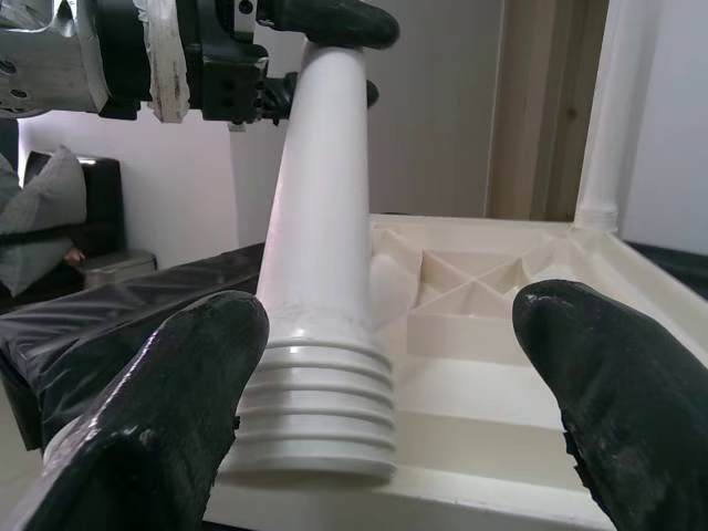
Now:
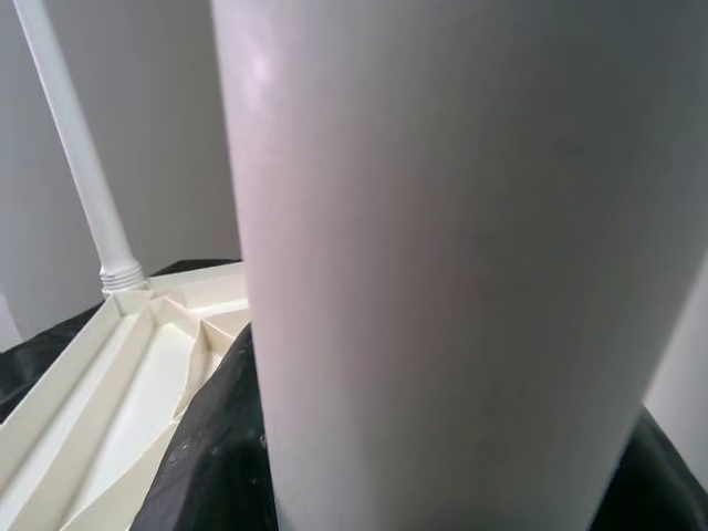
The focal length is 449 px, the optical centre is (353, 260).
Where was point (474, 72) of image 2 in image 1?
out of view
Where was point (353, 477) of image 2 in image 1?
out of view
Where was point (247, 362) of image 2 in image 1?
on the gripper
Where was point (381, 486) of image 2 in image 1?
out of view
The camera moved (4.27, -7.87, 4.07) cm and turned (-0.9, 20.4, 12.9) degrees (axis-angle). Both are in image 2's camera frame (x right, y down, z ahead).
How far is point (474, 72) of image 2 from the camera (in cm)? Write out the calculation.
Same point in image 1: out of view, so can't triangulate
Depth by eye ~ 4.2 cm
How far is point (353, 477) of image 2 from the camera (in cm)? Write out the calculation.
Same point in image 1: out of view, so can't triangulate
Depth by eye ~ 6.0 cm
